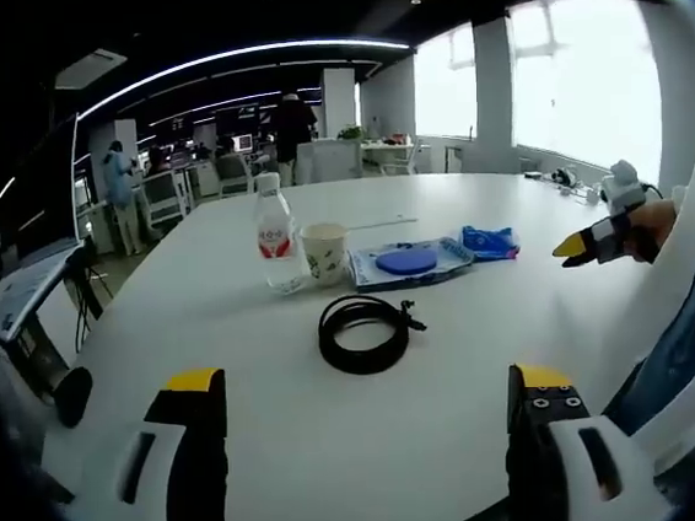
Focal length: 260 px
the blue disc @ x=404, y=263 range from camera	421 millimetres.
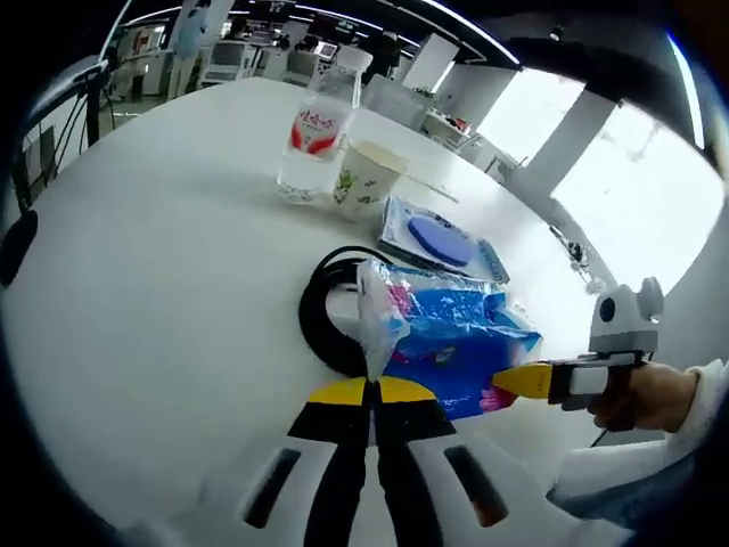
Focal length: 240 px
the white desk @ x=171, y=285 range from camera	135 millimetres.
